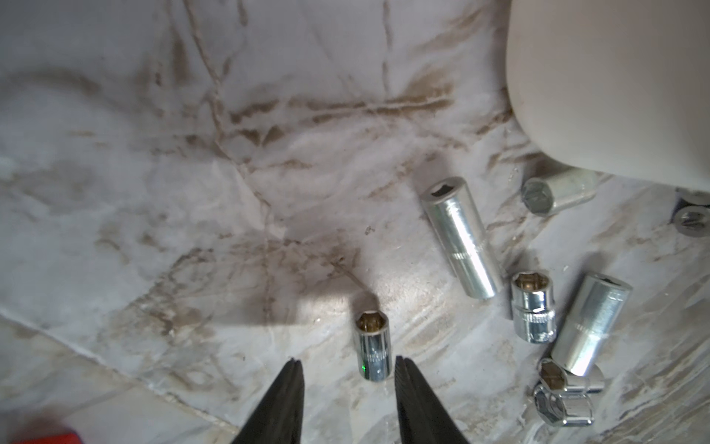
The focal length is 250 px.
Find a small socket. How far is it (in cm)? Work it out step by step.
Pixel: (373, 352)
Edges: (369, 310), (377, 381)
Apparent span = √((377 − 369)² + (381 − 310)²) = 71 px
Physical span ≈ 3.0 cm
Depth = focal length × physical span / apparent span = 250 × 3.0 / 71 = 10.6 cm
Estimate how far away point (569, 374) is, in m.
0.129
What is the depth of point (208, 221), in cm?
9.3
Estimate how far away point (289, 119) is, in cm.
8.6
